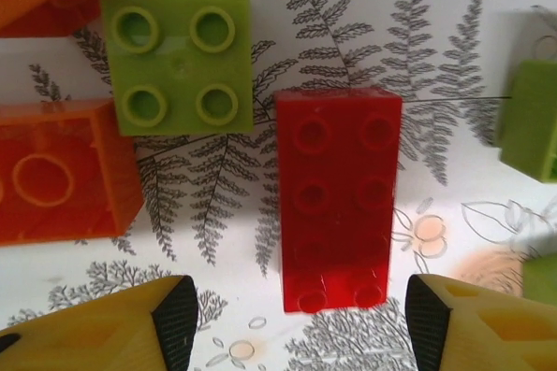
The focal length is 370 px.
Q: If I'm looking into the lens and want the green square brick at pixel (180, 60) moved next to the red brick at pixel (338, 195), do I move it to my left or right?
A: left
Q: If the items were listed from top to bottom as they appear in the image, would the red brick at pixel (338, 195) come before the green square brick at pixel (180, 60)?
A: no
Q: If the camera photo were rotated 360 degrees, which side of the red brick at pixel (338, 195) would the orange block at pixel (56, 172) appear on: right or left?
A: left
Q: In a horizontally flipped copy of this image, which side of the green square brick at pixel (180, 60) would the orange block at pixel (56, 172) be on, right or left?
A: right
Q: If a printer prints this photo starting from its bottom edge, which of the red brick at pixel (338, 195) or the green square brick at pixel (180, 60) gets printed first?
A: the red brick
